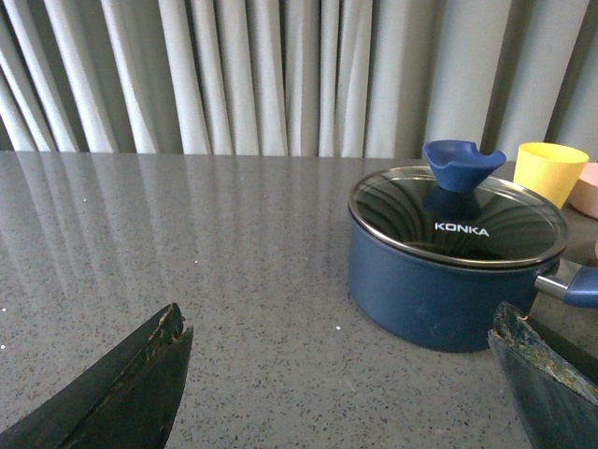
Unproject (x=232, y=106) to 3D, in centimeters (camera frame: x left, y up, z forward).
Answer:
(11.7, 21.7, 65.4)

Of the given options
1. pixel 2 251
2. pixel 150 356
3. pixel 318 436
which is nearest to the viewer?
pixel 150 356

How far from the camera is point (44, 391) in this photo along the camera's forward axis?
0.254 meters

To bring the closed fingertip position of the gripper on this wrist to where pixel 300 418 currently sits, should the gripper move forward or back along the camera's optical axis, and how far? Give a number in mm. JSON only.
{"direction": "forward", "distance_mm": 137}

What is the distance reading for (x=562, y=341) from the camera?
0.082m

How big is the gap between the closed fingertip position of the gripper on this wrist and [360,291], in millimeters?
220

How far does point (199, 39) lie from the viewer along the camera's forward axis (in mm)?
593

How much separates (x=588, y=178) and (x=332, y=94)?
16.25 inches

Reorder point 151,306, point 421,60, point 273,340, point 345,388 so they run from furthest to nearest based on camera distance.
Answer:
point 421,60, point 151,306, point 273,340, point 345,388

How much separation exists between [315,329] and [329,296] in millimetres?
46

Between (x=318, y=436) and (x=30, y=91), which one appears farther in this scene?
(x=30, y=91)

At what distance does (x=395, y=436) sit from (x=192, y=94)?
603 millimetres

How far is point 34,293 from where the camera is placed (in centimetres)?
34.7

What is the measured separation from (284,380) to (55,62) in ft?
2.217

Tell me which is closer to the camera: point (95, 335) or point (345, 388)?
point (345, 388)

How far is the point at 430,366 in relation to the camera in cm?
27.7

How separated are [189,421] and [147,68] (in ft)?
1.976

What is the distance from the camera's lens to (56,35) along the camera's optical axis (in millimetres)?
590

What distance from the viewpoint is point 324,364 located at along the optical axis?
27.6cm

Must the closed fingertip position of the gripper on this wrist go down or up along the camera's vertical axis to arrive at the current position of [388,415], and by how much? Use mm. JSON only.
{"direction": "down", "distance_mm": 99}

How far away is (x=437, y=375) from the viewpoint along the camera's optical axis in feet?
0.883

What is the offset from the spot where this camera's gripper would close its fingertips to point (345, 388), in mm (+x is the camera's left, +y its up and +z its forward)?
(-24, -89, 157)

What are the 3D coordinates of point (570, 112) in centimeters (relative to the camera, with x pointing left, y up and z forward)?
(-47.1, 20.3, 64.0)

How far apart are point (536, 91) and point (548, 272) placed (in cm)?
48.9

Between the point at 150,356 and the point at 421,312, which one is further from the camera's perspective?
the point at 421,312

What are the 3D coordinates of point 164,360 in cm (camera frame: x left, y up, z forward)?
(3.1, -3.0, 8.6)

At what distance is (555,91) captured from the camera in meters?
0.611
